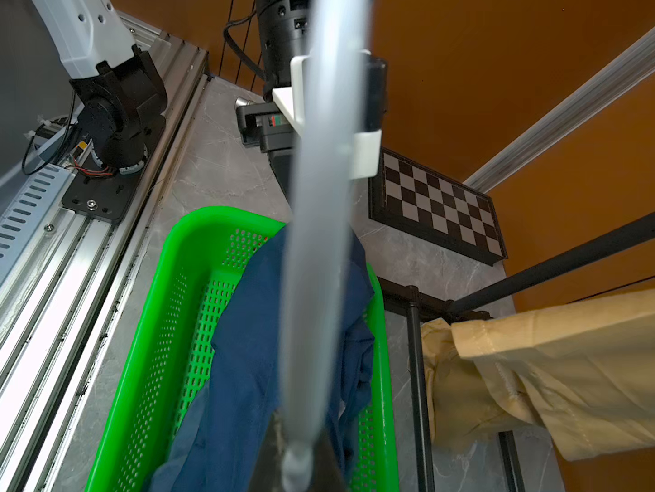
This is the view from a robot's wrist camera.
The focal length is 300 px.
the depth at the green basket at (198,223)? ~32.7 cm
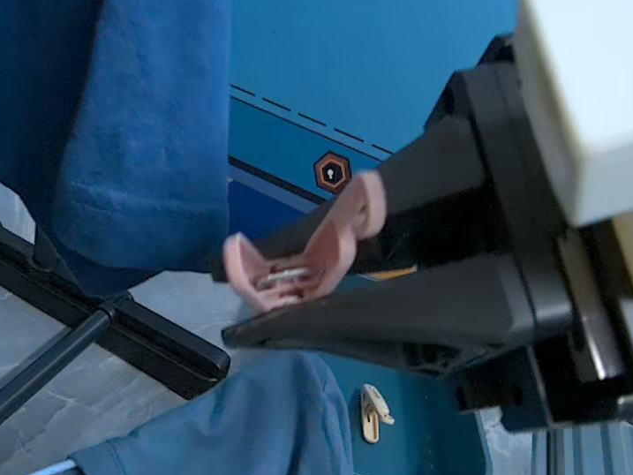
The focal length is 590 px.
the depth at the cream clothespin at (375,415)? ~53.6 cm
